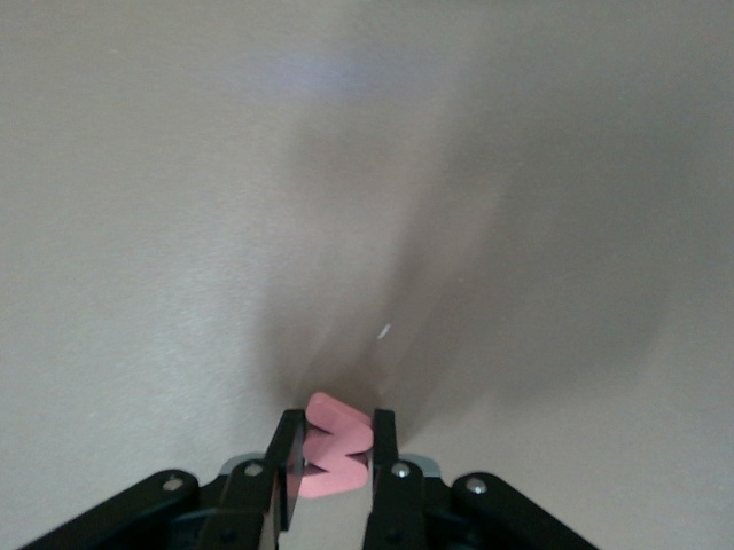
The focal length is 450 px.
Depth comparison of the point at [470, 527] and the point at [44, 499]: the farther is the point at [44, 499].
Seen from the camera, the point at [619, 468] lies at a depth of 16.5 centimeters.
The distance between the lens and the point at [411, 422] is 16.4 centimeters.
